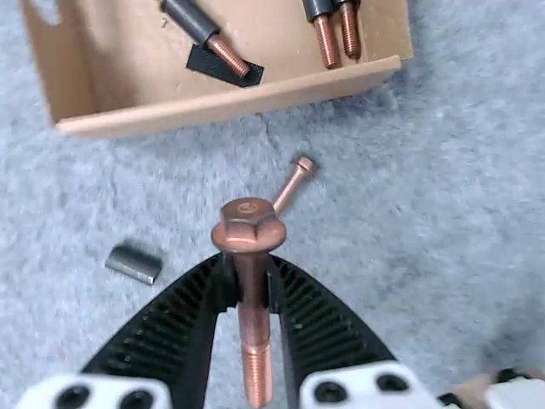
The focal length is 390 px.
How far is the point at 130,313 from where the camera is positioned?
10.57 inches

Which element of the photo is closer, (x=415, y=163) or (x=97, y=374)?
(x=97, y=374)

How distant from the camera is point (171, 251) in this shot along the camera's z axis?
269 millimetres

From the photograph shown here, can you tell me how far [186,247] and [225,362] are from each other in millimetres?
87

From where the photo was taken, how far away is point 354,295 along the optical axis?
0.28 m

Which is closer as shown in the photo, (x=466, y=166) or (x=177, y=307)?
(x=177, y=307)

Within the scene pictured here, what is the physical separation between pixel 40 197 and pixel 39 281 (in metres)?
0.06

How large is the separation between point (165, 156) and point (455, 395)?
270 mm

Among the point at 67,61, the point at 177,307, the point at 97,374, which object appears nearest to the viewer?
the point at 97,374

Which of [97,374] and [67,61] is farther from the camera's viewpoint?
[67,61]

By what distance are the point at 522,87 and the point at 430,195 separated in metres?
0.10

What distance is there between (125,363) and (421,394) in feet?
0.20

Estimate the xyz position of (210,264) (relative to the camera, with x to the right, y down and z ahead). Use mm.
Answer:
(-16, 21, 125)

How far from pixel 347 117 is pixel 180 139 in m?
0.12

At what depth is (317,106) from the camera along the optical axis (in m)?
0.27

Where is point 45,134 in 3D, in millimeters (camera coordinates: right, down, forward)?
(-146, -44, 263)

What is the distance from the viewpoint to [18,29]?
0.857ft

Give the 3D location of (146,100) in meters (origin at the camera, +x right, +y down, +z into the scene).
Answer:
(-0.077, -0.067, 0.263)

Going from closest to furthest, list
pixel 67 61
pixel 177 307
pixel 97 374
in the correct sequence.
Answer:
pixel 97 374 → pixel 177 307 → pixel 67 61

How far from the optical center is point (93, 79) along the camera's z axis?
0.858 ft

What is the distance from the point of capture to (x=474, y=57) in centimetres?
27.2

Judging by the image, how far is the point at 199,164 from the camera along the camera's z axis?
0.27 m

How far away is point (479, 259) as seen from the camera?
28.0 centimetres
